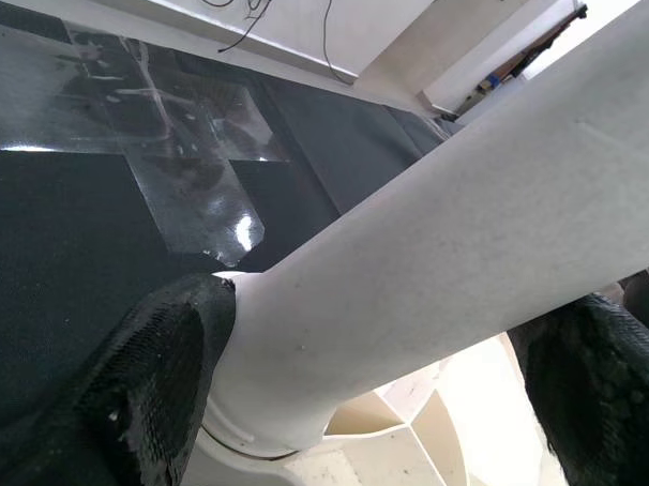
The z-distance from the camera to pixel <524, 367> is 3.2 inches.
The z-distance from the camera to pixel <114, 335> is 2.7 inches.
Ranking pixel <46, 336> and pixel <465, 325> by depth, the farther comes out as pixel <46, 336>.
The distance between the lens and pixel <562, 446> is 2.8 inches.
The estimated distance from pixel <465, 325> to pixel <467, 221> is 0.7 inches.
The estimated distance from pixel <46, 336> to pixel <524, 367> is 4.7 inches.
